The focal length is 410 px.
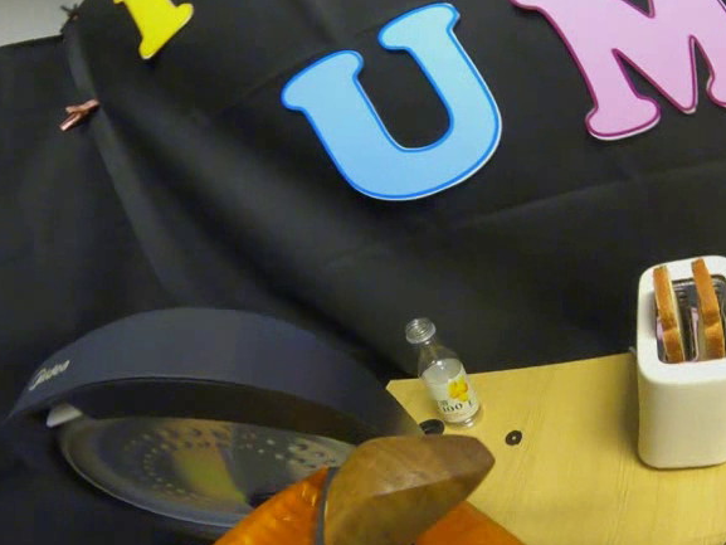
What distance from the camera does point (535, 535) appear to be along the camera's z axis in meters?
0.31

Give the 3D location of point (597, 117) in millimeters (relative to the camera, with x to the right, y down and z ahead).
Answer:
(327, -250, 460)

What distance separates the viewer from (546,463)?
15.87 inches

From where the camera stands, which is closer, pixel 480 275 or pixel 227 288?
pixel 480 275

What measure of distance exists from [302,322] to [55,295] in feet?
2.25

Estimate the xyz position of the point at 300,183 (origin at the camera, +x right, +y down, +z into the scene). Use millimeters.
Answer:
(-105, -170, 658)

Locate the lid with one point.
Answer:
(205,418)

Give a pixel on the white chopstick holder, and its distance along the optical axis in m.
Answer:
(698, 366), 0.239 m

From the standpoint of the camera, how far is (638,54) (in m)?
0.37

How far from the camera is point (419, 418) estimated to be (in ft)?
1.97

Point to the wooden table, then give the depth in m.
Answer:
(569, 481), 0.358 m

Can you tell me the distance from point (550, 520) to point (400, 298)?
0.47 meters

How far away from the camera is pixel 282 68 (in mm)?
582

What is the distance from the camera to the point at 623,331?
2.055ft

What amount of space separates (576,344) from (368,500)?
0.71m

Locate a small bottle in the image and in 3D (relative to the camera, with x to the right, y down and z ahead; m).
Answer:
[447,390], at (0.115, 0.182, 0.521)

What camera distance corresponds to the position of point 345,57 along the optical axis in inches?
21.83

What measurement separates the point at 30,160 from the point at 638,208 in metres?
1.30

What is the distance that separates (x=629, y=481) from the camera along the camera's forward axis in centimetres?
30.7

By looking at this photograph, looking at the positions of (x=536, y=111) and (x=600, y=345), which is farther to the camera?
(x=600, y=345)
